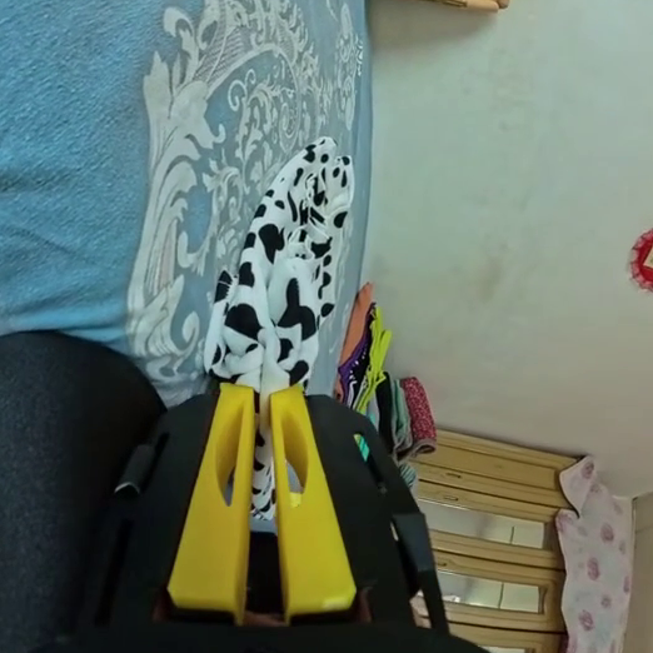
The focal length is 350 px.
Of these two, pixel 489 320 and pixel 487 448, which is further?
pixel 487 448

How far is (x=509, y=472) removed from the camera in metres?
2.383

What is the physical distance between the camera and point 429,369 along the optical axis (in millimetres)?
2178

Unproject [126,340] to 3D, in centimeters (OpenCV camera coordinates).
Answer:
(-10.7, 0.4, 17.1)

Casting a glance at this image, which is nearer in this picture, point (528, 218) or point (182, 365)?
point (182, 365)

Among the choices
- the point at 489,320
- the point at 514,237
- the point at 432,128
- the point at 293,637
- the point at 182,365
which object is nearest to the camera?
the point at 293,637

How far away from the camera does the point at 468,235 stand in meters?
1.449

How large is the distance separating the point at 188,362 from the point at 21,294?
0.368 feet

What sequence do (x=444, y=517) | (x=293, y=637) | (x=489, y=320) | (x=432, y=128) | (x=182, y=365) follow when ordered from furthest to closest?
(x=444, y=517), (x=489, y=320), (x=432, y=128), (x=182, y=365), (x=293, y=637)

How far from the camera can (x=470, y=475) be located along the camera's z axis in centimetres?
237.0

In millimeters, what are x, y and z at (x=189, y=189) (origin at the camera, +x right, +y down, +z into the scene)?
(-79, -86, 198)

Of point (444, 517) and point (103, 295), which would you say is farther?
point (444, 517)

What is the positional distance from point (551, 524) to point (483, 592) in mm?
734

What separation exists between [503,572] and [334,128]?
2.726 m

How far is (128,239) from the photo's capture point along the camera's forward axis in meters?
0.145

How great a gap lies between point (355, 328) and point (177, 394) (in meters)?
1.357

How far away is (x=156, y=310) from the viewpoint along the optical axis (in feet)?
0.579

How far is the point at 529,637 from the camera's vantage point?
1.617m

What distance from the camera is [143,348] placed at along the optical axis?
0.180m

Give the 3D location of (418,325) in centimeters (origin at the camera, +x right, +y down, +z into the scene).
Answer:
(50.1, -1.5, 192.3)

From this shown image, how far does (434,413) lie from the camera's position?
253.8 centimetres

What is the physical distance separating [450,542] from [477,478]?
509 millimetres

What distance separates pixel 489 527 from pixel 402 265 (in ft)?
6.395
